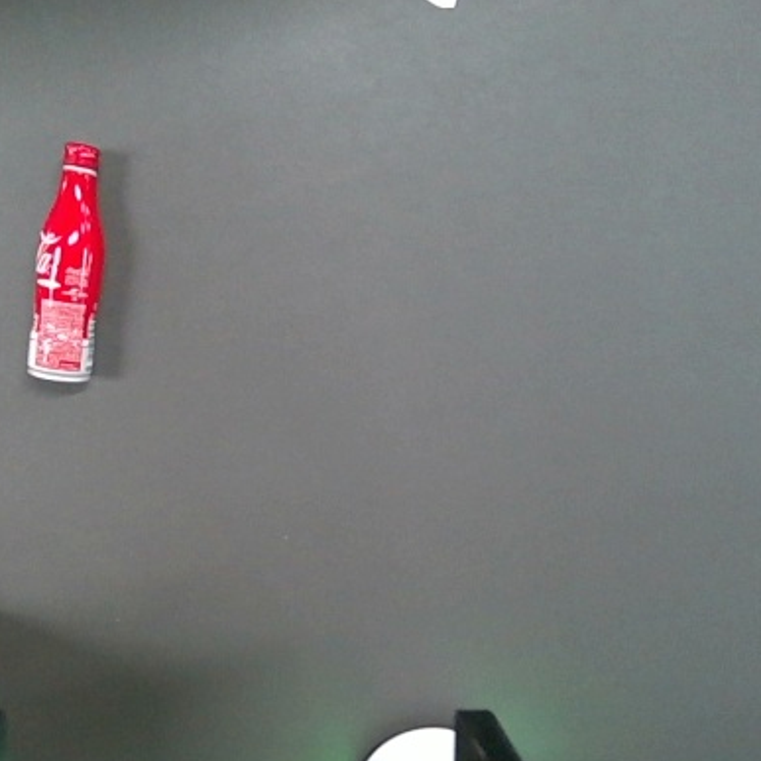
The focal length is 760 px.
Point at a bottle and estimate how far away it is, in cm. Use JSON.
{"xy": [71, 238], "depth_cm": 60.3}
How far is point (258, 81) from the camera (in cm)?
61.6
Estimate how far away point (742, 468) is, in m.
0.705
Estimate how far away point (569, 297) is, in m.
0.664
